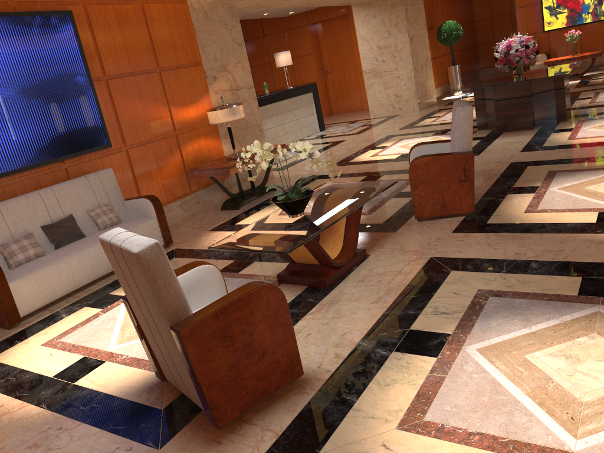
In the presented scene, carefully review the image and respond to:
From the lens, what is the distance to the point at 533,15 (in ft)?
48.6

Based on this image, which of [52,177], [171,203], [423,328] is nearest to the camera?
[423,328]

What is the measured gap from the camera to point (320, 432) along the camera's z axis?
2305mm

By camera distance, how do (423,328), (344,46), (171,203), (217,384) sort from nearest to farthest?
1. (217,384)
2. (423,328)
3. (171,203)
4. (344,46)

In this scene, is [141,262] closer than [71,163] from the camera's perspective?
Yes

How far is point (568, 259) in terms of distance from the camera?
3438 mm

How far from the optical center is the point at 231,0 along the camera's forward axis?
25.1 ft

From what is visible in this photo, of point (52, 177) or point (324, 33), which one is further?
point (324, 33)

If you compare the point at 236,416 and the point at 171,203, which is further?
the point at 171,203

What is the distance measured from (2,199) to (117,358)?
7.98ft

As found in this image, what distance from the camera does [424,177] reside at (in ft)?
15.0

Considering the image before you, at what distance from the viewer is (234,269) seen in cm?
453

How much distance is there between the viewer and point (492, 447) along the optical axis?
2.02 metres

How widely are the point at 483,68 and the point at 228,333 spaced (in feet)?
58.6

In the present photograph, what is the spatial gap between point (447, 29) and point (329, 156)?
11.5m

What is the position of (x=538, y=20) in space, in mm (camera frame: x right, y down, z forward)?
(6701, -5242, 14789)

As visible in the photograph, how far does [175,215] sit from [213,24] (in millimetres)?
2766

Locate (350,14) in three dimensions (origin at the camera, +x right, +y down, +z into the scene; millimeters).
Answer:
(1302, -5178, 14160)

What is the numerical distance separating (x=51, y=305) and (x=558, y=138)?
6.25 metres

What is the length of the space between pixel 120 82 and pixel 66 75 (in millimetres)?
698

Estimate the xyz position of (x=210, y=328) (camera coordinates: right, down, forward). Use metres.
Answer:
(-0.41, 0.55, 2.33)

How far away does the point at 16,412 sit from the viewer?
2.99m

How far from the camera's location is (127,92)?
605 cm
